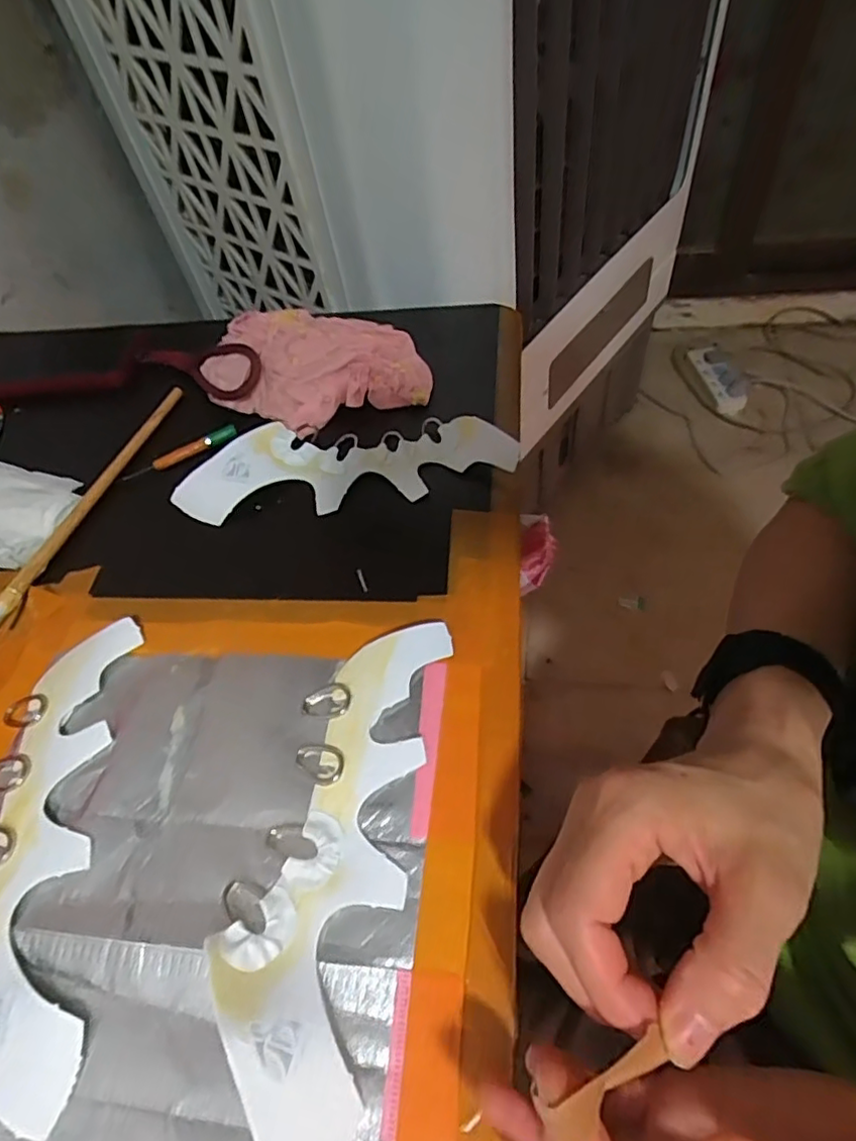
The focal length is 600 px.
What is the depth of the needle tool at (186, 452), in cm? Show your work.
Opposite edges: (124, 481), (237, 429)
Physical size across the line of sight ~ 9.4 cm
Size in pixels = sqrt((237 - 124)**2 + (481 - 429)**2) = 124 px
Distance = focal length * physical size / size in pixels = 600 * 9.4 / 124 = 45.5 cm
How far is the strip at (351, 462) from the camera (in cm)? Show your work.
Opposite edges: (174, 488), (518, 453)
Physical size across the line of sight ~ 24.4 cm
Size in pixels = sqrt((518 - 174)**2 + (488 - 453)**2) = 346 px
Distance = focal length * physical size / size in pixels = 600 * 24.4 / 346 = 42.3 cm
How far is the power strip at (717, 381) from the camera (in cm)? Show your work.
Opposite edges: (697, 348), (736, 417)
Physical size across the line of sight ~ 17.1 cm
Size in pixels = sqrt((736 - 697)**2 + (417 - 348)**2) = 79 px
Distance = focal length * physical size / size in pixels = 600 * 17.1 / 79 = 129.9 cm
